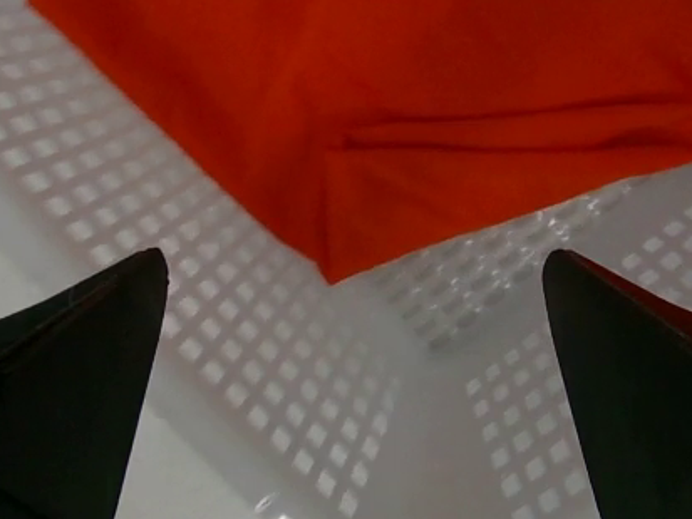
the cloth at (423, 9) approach depth from the gripper tips = 12.2 cm.
the basket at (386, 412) offset left or right of the fingertips = 1.1 cm to the right.
estimated depth of the basket = 25.4 cm.
